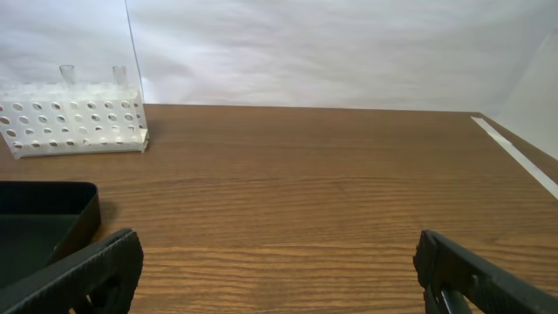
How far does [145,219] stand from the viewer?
1.092ft

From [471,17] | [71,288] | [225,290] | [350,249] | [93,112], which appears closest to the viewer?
[71,288]

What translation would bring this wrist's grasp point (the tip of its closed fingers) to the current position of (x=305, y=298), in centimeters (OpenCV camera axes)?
(2.4, 10.1, 16.8)

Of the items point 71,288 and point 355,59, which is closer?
point 71,288

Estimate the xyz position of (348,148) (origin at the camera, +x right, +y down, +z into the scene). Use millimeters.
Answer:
(122, -20, 502)

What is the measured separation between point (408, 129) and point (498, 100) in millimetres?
283

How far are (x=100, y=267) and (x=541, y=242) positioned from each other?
464mm

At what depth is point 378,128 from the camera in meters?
0.576

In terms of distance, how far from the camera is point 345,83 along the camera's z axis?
2.024 ft

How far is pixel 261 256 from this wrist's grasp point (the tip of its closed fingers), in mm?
217

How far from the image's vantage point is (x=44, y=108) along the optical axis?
15.19 inches

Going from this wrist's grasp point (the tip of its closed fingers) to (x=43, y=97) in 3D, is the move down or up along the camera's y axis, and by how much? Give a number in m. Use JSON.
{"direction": "up", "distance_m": 0.114}

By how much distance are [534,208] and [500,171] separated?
89mm

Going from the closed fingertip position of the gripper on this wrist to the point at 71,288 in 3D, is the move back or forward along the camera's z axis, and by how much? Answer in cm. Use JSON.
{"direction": "back", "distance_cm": 3.1}

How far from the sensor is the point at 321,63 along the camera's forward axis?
58.8cm

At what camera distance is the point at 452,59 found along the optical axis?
1.987 feet

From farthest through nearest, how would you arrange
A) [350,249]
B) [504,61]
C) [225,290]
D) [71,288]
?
[504,61], [350,249], [225,290], [71,288]

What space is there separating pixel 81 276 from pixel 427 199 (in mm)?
420

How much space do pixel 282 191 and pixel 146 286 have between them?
196 mm

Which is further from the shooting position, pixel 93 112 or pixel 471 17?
pixel 471 17

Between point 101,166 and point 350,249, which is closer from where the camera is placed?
point 350,249

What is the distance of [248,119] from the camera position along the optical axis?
0.566 m

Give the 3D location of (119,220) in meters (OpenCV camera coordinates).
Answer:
(-0.186, 0.070, 0.329)

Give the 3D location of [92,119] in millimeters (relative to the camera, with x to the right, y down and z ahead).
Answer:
(-269, -59, 408)

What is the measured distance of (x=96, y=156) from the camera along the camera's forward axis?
1.412ft

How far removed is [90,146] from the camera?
43.0cm

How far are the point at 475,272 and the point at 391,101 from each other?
639 mm
